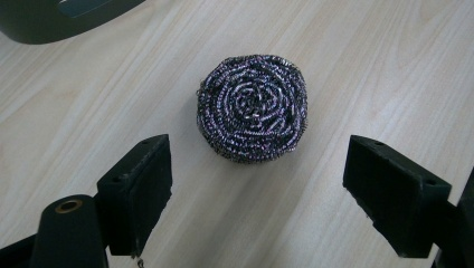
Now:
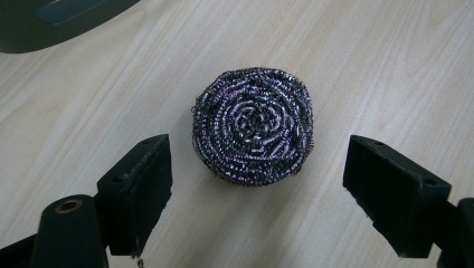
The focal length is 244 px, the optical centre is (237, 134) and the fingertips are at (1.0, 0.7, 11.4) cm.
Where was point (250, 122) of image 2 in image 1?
[249, 101]
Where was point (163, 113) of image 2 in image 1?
[170, 99]
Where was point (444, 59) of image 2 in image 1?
[433, 53]
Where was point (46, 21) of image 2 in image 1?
[65, 14]
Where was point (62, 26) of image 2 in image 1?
[80, 18]
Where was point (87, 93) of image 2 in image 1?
[100, 80]
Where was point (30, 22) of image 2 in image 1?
[52, 14]
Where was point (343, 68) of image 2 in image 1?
[338, 60]
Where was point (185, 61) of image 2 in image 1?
[190, 53]
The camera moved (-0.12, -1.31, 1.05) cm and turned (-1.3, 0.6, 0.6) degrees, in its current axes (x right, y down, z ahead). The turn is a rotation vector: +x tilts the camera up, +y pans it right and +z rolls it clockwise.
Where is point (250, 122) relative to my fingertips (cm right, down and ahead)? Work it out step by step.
In image 1: (249, 101)
Lens distortion: small
Without the rotation = (249, 101) rotated by (1.3, -0.6, -0.6) degrees = (246, 95)
Parallax in y = 95 − 122 = -27 px
Pixels from centre = 95 − 134 = -39 px
Depth = (focal length × move down − pixels from centre × move ahead) ÷ parallax = (244 × (-1.31) − (-39) × 1.05) ÷ (-27) = (-319.64 − (-40.95)) ÷ (-27) = -278.69 ÷ (-27) = 10.3 cm
Right of the camera = (x − centre x) × depth ÷ focal length = (250 − 237) × 10.3 ÷ 244 = 0.5 cm
Down from the camera = (y − centre y) × depth ÷ focal length = (122 − 134) × 10.3 ÷ 244 = -0.5 cm
From the fingertips = (right, down, depth) − fingertips = (0.5, -0.5, 10.3) − (1.0, 0.7, 11.4) = (-0.5, -1.2, -1.1) cm
Between the fingers? maybe
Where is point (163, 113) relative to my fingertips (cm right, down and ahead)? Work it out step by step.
In image 1: (170, 99)
Lens distortion: small
Without the rotation = (170, 99) rotated by (1.3, -0.6, -0.6) degrees = (167, 94)
Parallax in y = 94 − 113 = -19 px
Pixels from centre = 94 − 134 = -40 px
Depth = (focal length × move down − pixels from centre × move ahead) ÷ parallax = (244 × (-1.31) − (-40) × 1.05) ÷ (-19) = (-319.64 − (-42)) ÷ (-19) = -277.64 ÷ (-19) = 14.6 cm
Right of the camera = (x − centre x) × depth ÷ focal length = (163 − 237) × 14.6 ÷ 244 = -4.4 cm
Down from the camera = (y − centre y) × depth ÷ focal length = (113 − 134) × 14.6 ÷ 244 = -1.3 cm
From the fingertips = (right, down, depth) − fingertips = (-4.4, -1.3, 14.6) − (1.0, 0.7, 11.4) = (-5.4, -2.0, 3.2) cm
Between the fingers? no
